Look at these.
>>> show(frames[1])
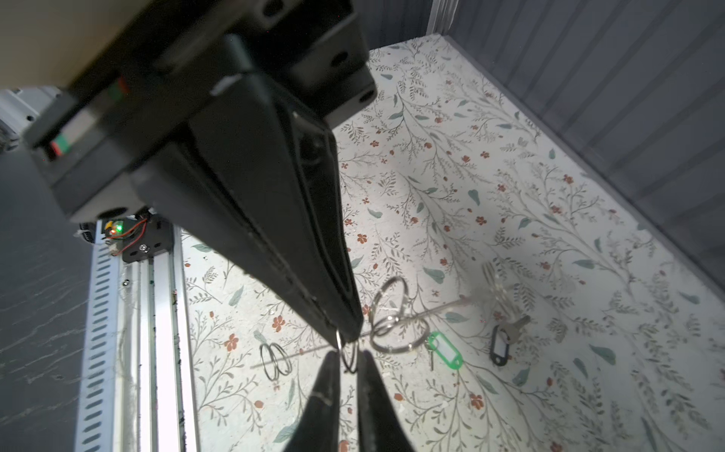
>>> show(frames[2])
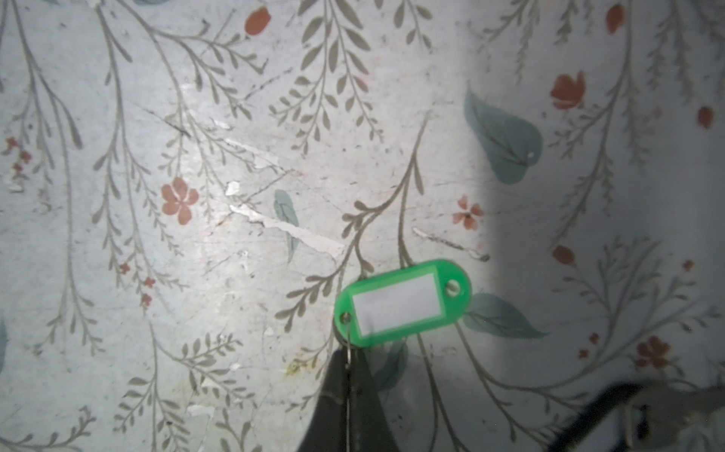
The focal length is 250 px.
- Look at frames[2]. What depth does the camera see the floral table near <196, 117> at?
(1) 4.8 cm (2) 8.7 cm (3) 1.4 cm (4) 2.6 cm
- 2
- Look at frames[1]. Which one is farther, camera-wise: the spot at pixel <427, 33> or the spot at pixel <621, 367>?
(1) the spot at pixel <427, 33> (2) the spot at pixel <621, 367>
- 1
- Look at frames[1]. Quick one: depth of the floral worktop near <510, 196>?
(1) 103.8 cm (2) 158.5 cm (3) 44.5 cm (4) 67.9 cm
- 3
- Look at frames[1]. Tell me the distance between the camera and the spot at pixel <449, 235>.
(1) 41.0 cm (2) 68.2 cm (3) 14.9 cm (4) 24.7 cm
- 1
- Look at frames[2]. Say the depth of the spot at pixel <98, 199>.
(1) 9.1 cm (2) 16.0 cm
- 1
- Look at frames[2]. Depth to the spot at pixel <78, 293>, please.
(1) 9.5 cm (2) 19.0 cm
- 1
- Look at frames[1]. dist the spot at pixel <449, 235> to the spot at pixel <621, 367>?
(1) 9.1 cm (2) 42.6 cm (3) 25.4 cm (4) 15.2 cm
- 3
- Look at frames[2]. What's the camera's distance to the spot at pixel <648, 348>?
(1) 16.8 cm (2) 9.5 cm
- 2
